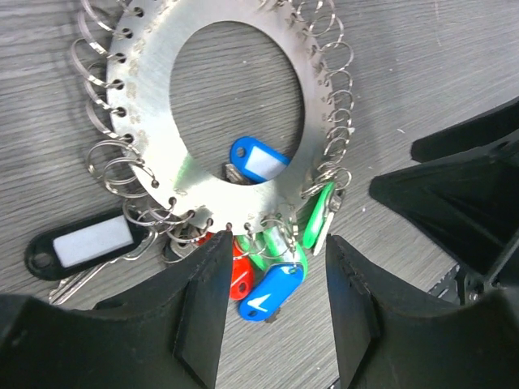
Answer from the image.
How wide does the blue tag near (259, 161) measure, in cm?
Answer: Best guess: 2.2 centimeters.
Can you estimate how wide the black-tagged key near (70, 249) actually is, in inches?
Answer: It measures about 0.8 inches.
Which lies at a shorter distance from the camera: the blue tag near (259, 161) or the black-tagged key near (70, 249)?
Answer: It looks like the black-tagged key is nearer.
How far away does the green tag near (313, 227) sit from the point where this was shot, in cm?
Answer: The depth is 22.8 centimeters.
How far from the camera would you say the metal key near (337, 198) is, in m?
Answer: 0.245 meters from the camera.
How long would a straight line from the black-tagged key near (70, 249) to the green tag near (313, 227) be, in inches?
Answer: I'd say 5.4 inches.
